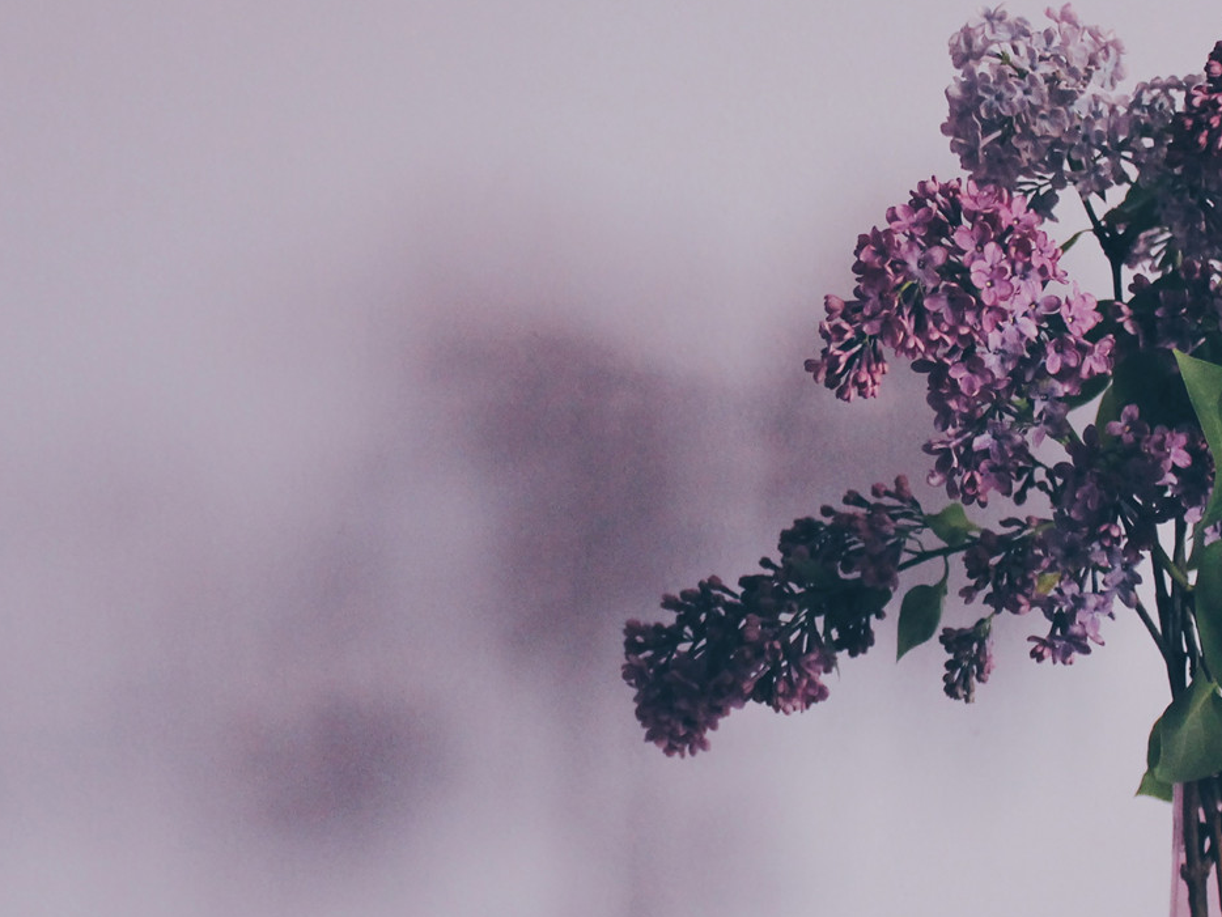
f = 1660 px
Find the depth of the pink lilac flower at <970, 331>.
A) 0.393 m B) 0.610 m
B
